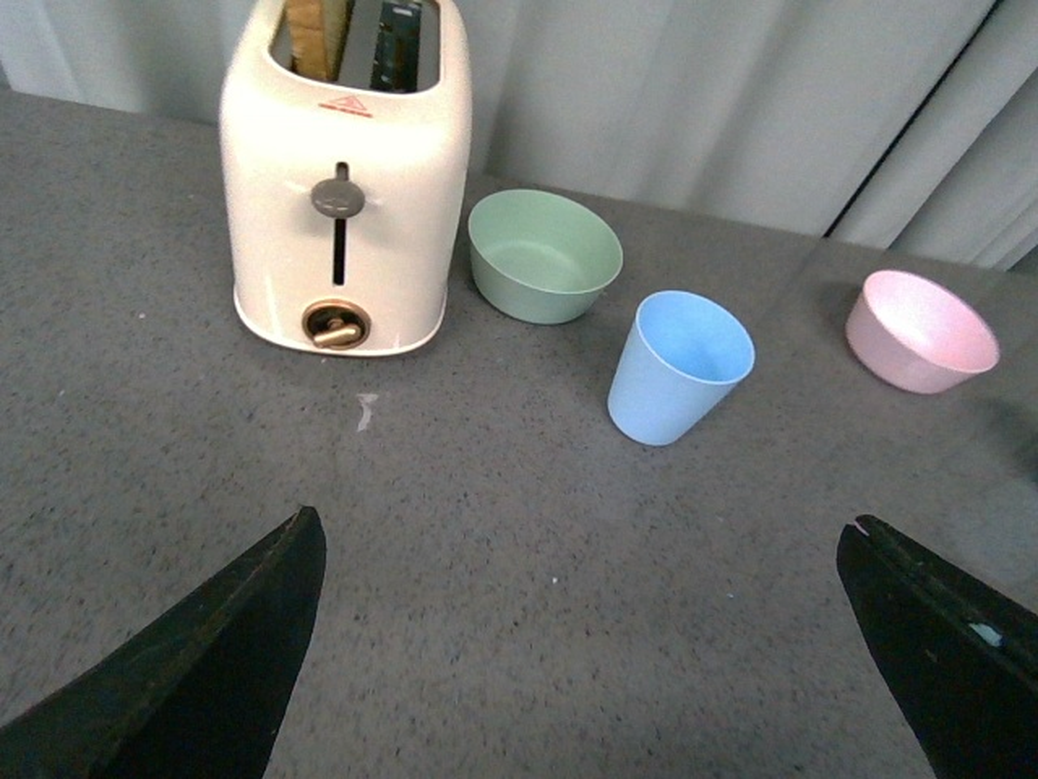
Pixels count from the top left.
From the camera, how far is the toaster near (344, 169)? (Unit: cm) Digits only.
30.9

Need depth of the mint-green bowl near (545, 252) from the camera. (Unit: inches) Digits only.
21.3

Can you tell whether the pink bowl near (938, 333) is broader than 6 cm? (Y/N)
Y

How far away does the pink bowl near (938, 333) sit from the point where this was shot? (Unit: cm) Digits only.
58.3

